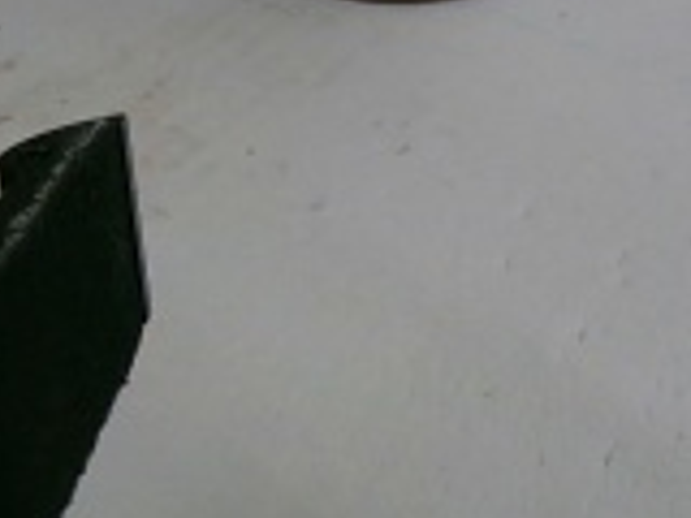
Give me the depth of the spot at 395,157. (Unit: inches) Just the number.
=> 10.5
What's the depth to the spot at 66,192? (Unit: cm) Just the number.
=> 9.2
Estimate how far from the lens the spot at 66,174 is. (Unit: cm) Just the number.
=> 9.3
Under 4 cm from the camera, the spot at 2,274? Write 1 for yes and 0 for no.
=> 0
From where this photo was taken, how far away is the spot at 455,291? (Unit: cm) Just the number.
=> 22.9
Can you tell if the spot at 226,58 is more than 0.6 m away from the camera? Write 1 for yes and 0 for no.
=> 0
